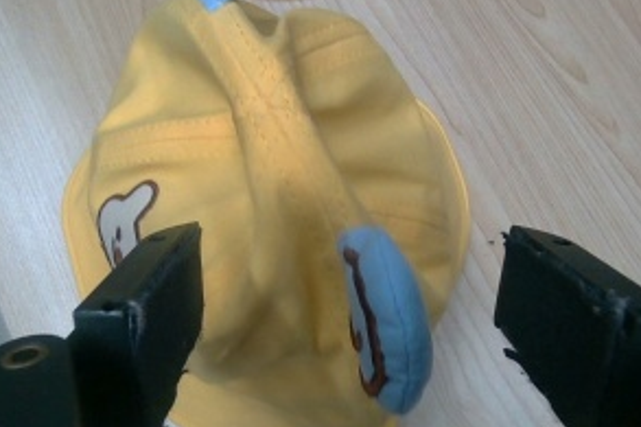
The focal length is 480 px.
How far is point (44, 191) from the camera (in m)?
0.24
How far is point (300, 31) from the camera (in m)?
0.15
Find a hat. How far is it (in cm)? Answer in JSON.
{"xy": [270, 139], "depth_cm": 12.5}
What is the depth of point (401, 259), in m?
0.10
